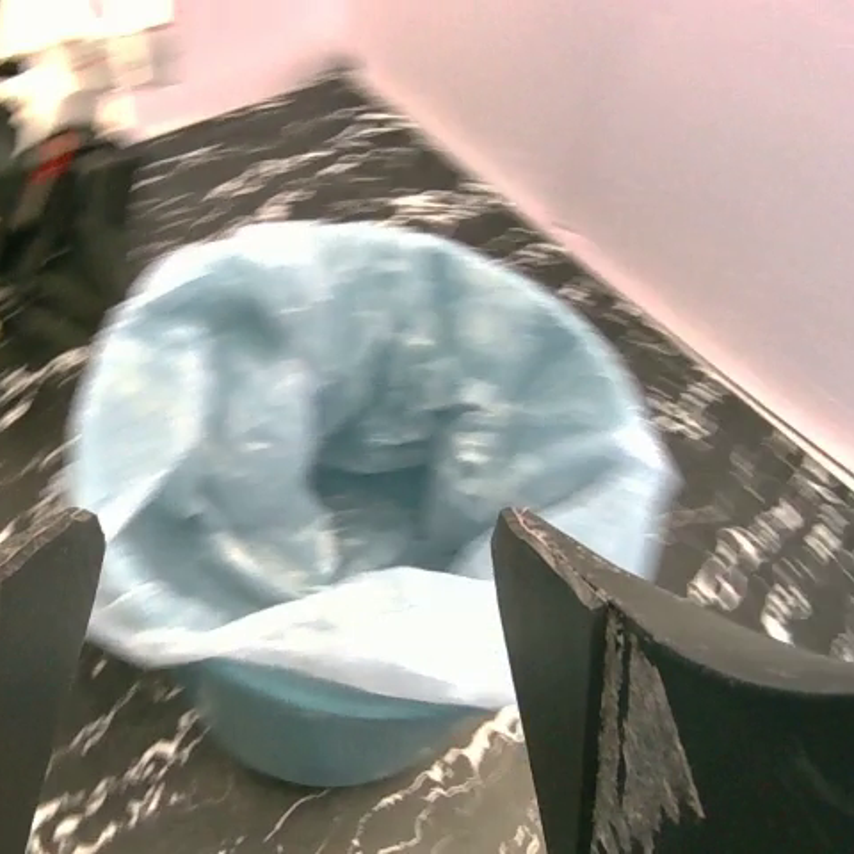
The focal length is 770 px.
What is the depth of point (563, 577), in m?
0.11
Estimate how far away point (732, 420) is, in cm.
69.2
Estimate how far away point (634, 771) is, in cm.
8.3
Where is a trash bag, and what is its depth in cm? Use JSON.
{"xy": [349, 392], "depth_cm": 41.4}
